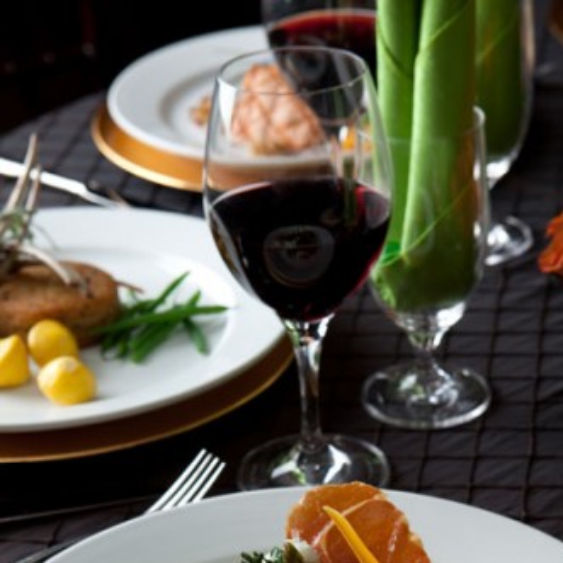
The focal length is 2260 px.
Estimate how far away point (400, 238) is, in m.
1.103
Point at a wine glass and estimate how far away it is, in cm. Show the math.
Location: (300, 223)
Edges: (293, 46), (313, 482)
Apparent span = √((313 - 293)² + (482 - 46)²) = 436 px
Actual span ≈ 19.8 cm
Depth = focal length × actual span / apparent span = 2260 × 19.8 / 436 = 102.6 cm
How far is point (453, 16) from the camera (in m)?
1.075
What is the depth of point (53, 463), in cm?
109.9
